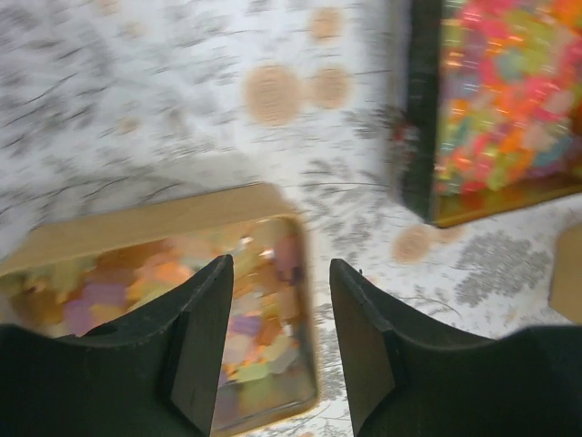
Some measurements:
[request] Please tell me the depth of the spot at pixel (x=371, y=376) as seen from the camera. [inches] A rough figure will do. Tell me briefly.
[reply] The distance between the lens and the spot at pixel (x=371, y=376) is 3 in.
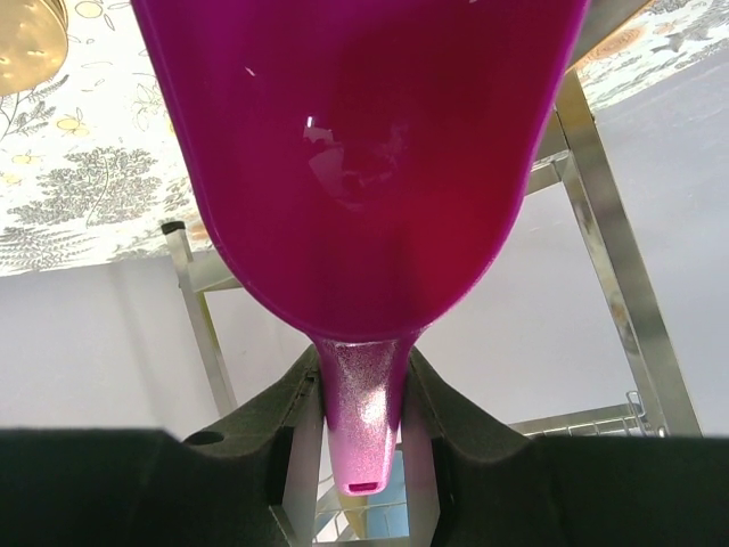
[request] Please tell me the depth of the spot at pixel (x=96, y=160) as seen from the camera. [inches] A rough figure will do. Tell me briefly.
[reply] The distance between the lens and the spot at pixel (x=96, y=160) is 11 in.
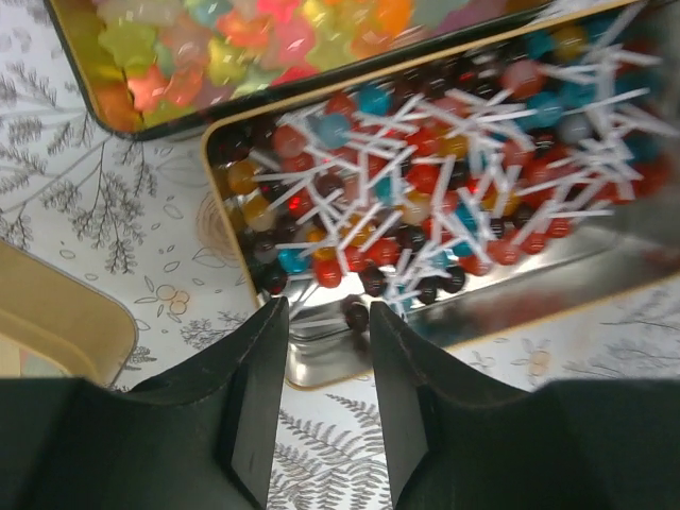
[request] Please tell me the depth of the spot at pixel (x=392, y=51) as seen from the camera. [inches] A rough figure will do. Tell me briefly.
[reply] The distance between the lens and the spot at pixel (x=392, y=51) is 6 in.
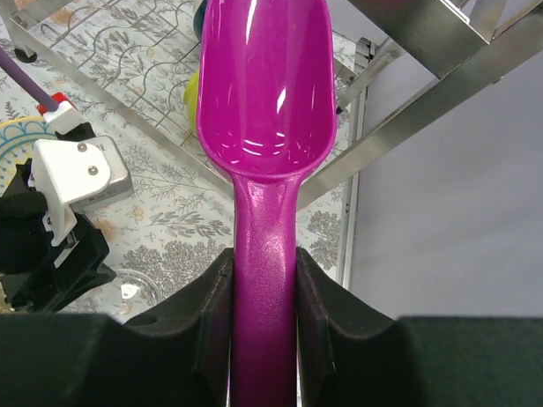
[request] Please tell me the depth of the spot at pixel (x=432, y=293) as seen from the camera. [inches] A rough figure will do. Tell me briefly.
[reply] The distance between the lens and the spot at pixel (x=432, y=293) is 16 in.
